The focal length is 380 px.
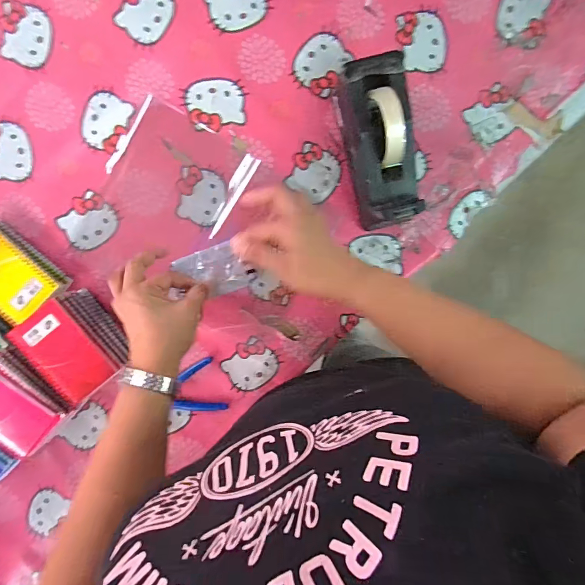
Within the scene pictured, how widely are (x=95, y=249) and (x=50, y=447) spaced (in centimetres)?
31.8

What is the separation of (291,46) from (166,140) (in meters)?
0.218

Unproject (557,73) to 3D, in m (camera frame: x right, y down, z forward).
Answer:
(0.378, -0.312, 0.546)

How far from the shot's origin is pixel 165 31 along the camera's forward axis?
52.7 cm

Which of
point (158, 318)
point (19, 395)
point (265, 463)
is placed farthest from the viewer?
point (19, 395)

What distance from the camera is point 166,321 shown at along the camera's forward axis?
0.382 m

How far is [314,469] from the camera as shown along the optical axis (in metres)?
0.220

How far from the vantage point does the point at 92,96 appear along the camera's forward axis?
534 mm

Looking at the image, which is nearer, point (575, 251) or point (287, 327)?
point (287, 327)

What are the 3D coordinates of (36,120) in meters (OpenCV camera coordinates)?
(-0.357, -0.240, 0.534)

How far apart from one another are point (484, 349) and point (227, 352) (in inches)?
14.69

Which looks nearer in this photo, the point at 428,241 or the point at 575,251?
the point at 428,241

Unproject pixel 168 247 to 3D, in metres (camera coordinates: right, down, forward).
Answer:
(-0.182, -0.067, 0.561)

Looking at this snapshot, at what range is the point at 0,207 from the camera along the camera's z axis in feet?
1.760

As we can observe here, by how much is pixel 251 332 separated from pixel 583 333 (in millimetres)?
1518

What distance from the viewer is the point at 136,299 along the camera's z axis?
15.33 inches

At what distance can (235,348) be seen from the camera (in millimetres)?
584

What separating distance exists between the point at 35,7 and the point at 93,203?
0.268 m

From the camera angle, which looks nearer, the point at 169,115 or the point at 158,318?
the point at 158,318

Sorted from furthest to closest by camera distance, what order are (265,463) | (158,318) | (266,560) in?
(158,318) > (265,463) > (266,560)

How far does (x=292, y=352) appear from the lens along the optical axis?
58.0cm

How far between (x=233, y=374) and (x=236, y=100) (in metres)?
0.400

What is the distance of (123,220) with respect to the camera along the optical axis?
1.834 ft
